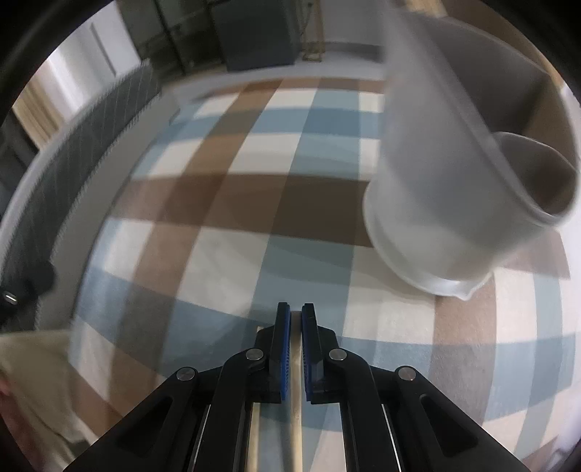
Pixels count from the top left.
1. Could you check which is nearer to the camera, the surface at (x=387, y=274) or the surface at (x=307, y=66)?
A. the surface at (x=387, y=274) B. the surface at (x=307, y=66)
A.
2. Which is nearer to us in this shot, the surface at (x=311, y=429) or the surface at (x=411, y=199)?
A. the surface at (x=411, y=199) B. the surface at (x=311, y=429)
A.
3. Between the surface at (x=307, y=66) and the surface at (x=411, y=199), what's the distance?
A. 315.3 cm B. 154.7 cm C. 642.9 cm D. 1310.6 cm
B.
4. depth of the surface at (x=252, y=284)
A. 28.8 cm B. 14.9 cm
B.
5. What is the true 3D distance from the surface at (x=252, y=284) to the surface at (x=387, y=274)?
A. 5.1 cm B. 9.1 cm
B.
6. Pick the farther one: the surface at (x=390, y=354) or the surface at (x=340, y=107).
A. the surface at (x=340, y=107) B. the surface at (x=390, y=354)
A.
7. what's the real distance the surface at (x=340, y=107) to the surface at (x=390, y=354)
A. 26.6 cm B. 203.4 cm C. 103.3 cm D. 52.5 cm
A.
